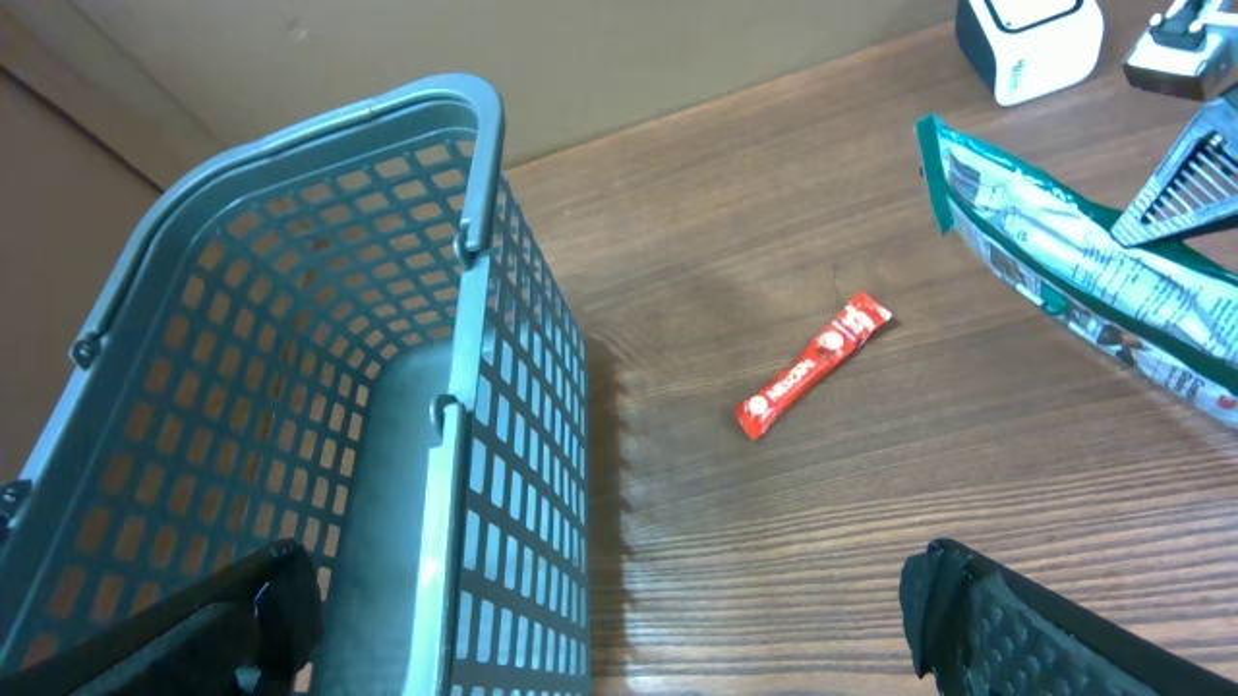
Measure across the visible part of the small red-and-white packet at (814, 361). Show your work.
Real size ≈ 15.2 cm
Opposite edges: (743, 427), (877, 304)
Size in pixels = sqrt((877 - 743)^2 + (427 - 304)^2) = 182 px
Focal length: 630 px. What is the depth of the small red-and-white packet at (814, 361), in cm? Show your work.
Depth = focal length * real size / size in pixels = 630 * 15.2 / 182 = 52.6 cm
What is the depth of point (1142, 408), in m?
0.43
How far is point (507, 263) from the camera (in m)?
0.39
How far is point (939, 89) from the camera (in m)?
0.63
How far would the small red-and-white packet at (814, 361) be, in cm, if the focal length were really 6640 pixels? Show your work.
Depth = focal length * real size / size in pixels = 6640 * 15.2 / 182 = 554.5 cm
